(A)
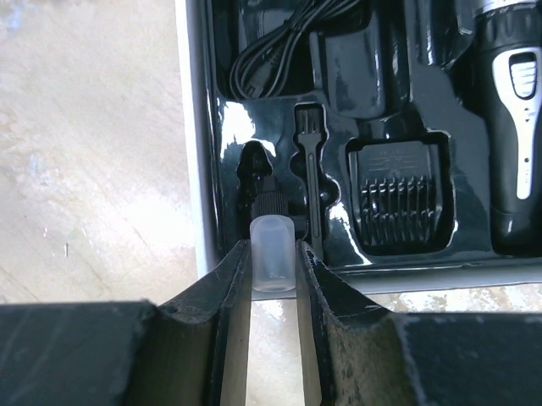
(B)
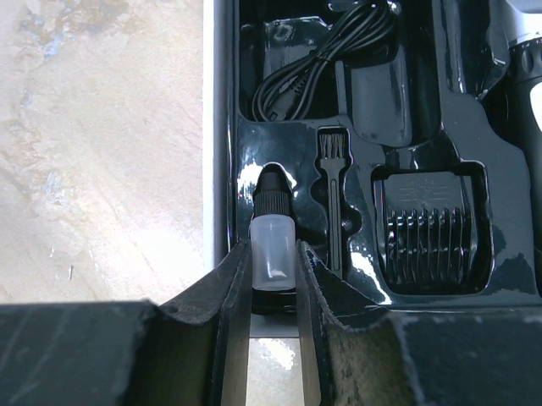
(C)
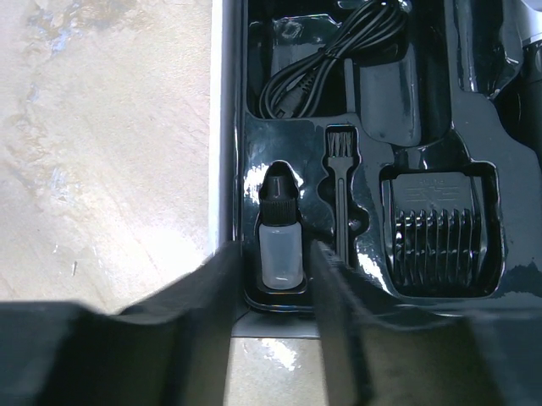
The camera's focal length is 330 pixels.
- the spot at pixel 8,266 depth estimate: 237 millimeters
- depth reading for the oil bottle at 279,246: 158 millimeters
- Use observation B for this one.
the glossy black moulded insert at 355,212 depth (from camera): 161 millimeters
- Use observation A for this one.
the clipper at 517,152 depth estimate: 168 millimeters
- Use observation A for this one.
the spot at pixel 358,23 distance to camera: 204 millimeters
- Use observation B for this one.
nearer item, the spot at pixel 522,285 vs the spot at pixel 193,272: the spot at pixel 522,285
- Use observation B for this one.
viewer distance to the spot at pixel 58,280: 231 millimeters
